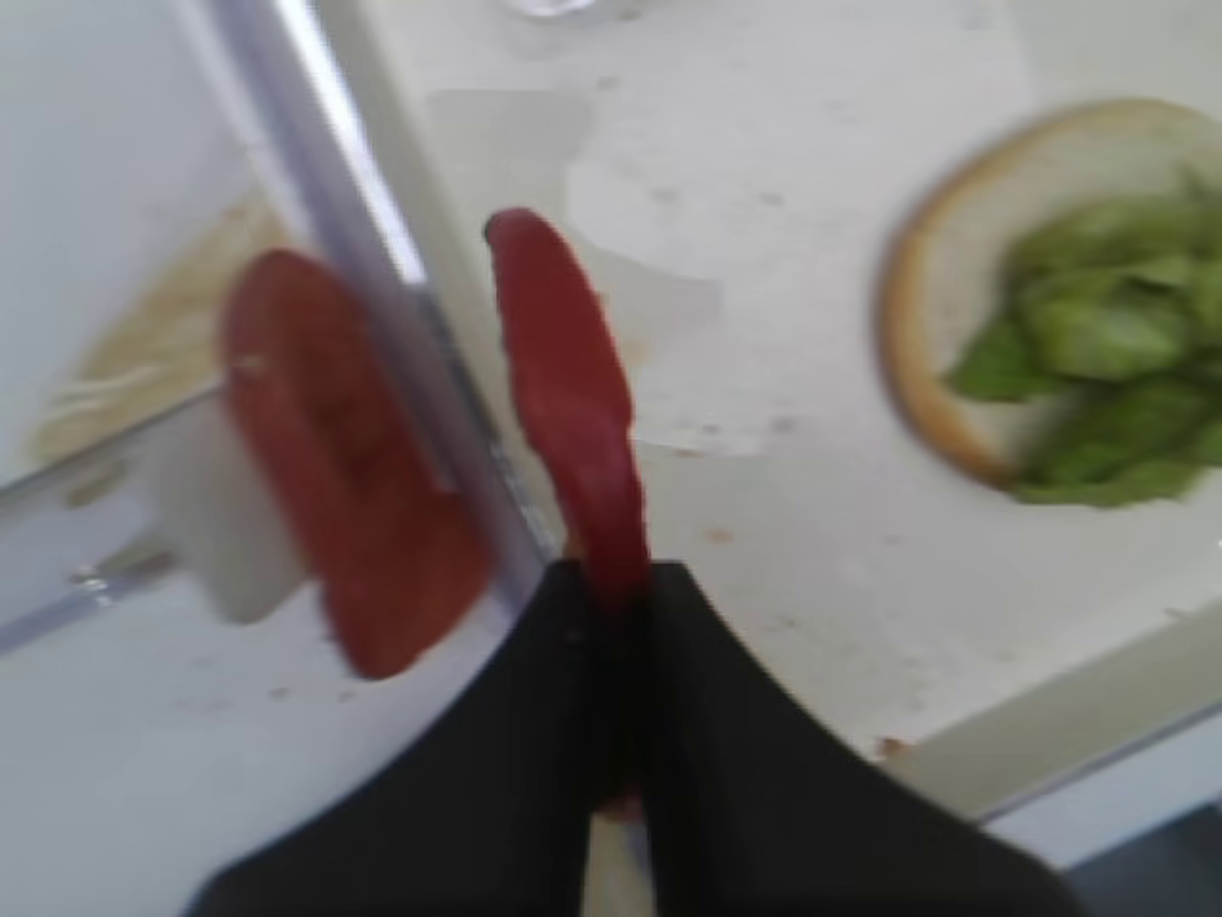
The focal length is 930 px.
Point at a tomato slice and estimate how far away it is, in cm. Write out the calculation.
Position in the image: (396, 553)
Edges: (255, 262), (435, 642)
Size in pixels = √((435 - 255)² + (642 - 262)²) = 420 px
Physical size ≈ 8.3 cm
Depth = focal length · physical size / size in pixels = 930 · 8.3 / 420 = 18.4 cm
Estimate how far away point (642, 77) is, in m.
0.20
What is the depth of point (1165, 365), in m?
0.19
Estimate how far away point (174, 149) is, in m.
0.19
